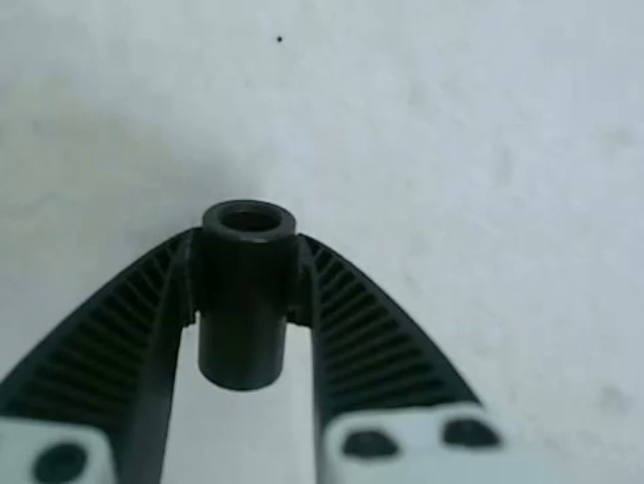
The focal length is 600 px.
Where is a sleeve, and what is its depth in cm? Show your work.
Pixel: (248, 304)
Opposite edges: (255, 200), (255, 390)
Size in pixels = 390 - 200 = 190 px
Physical size ≈ 4.0 cm
Distance from the camera = focal length × physical size / size in pixels = 600 × 4.0 / 190 = 12.6 cm
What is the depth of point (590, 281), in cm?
14.6
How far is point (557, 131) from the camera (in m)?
0.137
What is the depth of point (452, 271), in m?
0.145
